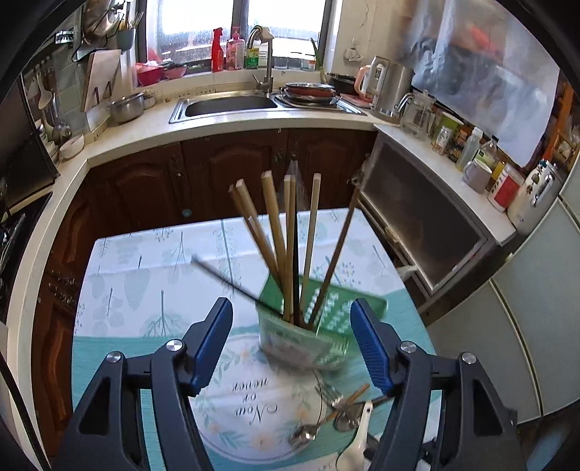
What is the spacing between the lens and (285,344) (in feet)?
0.757

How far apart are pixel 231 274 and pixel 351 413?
30.1 centimetres

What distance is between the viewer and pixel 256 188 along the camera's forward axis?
33.12 inches

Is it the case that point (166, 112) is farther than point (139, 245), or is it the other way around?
point (166, 112)

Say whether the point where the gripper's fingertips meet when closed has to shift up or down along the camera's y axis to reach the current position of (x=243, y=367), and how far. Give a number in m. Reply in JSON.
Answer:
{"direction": "down", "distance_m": 0.142}

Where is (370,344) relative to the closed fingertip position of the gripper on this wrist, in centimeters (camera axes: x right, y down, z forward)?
(3.6, 0.9, -4.4)

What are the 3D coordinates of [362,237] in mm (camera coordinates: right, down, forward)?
(163, -17, 475)

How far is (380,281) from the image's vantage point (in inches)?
15.90

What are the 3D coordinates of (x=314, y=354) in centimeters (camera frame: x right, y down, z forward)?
(3.0, 12.4, 22.9)

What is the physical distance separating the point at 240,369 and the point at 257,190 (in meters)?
0.692

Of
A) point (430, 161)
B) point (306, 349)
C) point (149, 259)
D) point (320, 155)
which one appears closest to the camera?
point (306, 349)

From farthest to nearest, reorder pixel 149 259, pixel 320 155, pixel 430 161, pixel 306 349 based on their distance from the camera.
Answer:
1. pixel 320 155
2. pixel 430 161
3. pixel 149 259
4. pixel 306 349

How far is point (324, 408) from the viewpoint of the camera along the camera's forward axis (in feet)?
0.825

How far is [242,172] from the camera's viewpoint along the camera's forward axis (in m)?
0.765

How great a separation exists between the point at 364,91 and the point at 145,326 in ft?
3.977

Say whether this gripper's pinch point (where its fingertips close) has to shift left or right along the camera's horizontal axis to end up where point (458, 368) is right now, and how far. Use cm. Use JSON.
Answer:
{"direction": "right", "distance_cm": 6.7}

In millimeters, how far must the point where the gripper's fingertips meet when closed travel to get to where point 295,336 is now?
88

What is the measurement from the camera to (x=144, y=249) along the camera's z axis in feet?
1.287

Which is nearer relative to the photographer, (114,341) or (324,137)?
(114,341)

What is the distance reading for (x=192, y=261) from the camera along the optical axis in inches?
15.39

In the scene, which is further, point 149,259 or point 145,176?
point 145,176

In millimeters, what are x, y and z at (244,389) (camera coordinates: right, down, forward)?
(-62, 202, 261)

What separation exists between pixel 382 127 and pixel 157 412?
95.7cm

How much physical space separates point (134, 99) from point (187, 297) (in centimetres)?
87.1

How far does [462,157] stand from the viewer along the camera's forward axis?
1.924 feet

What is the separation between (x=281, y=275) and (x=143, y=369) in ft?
0.535

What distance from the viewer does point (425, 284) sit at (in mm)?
687
